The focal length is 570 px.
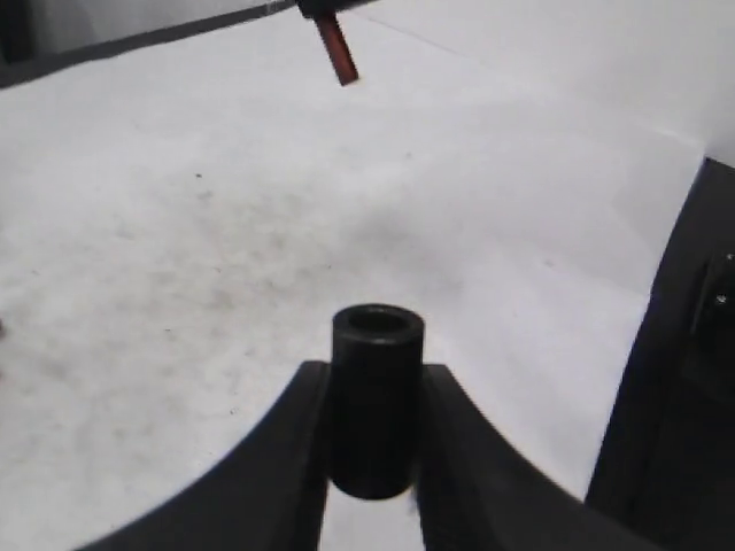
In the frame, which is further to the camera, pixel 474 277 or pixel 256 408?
pixel 474 277

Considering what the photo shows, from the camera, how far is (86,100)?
1.785ft

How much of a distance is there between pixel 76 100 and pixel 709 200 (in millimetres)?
632

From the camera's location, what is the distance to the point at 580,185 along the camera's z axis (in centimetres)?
56.8

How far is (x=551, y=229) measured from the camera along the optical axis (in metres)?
0.503

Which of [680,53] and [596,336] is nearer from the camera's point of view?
[596,336]

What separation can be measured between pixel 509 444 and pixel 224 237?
1.197 ft

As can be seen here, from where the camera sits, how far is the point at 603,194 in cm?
56.1

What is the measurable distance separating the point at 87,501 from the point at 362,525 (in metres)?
0.129

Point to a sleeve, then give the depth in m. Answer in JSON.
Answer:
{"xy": [377, 412], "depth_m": 0.106}

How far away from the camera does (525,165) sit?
0.580 m

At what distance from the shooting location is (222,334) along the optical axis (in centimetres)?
35.4

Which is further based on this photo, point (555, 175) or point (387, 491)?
point (555, 175)

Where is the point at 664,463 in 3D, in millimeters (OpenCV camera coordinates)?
(176, 126, 341)

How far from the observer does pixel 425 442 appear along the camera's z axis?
10.2 centimetres

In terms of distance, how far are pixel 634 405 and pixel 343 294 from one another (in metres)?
0.204

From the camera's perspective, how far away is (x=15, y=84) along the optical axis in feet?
1.804

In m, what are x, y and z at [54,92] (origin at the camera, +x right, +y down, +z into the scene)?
(-0.299, -0.151, 0.546)
